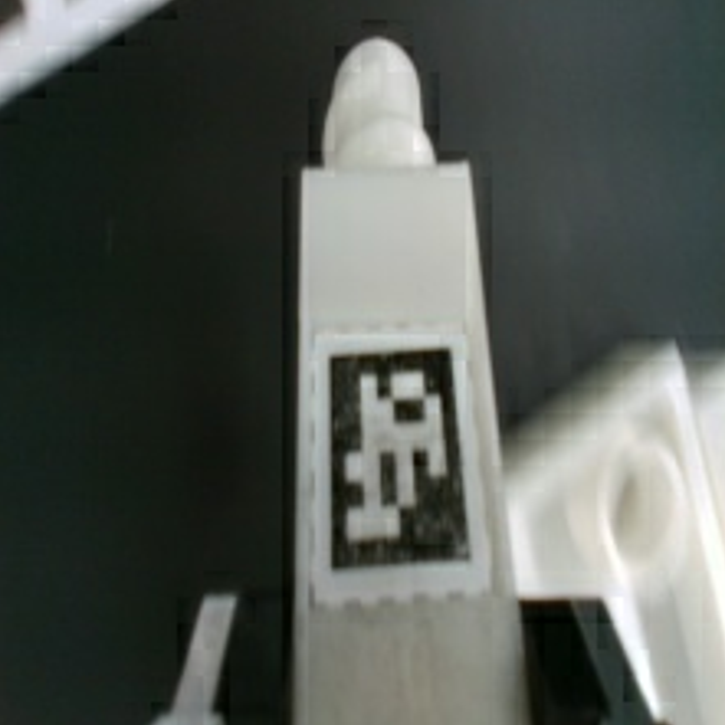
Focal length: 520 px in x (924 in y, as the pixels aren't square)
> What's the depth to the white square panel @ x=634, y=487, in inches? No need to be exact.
8 inches
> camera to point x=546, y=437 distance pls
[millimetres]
206 millimetres
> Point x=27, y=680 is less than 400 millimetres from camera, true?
yes
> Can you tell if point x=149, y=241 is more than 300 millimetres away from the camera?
no
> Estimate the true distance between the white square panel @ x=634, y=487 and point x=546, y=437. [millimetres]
33 millimetres
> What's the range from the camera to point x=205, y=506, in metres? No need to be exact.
0.20 metres
